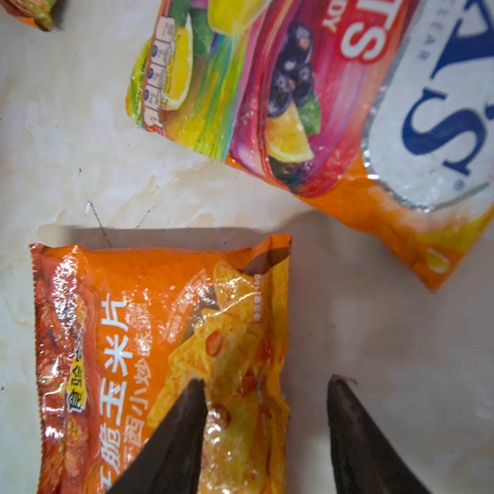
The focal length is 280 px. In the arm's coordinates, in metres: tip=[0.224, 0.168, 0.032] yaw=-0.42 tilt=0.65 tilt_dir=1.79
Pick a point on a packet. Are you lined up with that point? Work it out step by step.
Packet: pixel (386, 107)
Where the gripper would land if lowered straight down: (265, 387)
Gap right in the picture ≈ 0.041 m
Gap up in the picture ≈ 0.081 m
Picture right, in the arm's axes = (cos(yaw), sin(yaw)) = (cos(-0.42), sin(-0.42)) = (0.913, -0.408)
Picture up, in the arm's axes = (-sin(yaw), cos(yaw)) = (0.408, 0.913)
Move = gap right * picture right + gap up * picture up = 0.041 * (0.913, -0.408) + 0.081 * (0.408, 0.913) = (0.070, 0.057) m
New position = tip + move = (0.224, 0.168) + (0.070, 0.057) = (0.294, 0.225) m
Distance to move = sqrt(0.070^2 + 0.057^2) = 0.090 m
Lined up (within 0.02 m)? 0.090 >= 0.02, so no
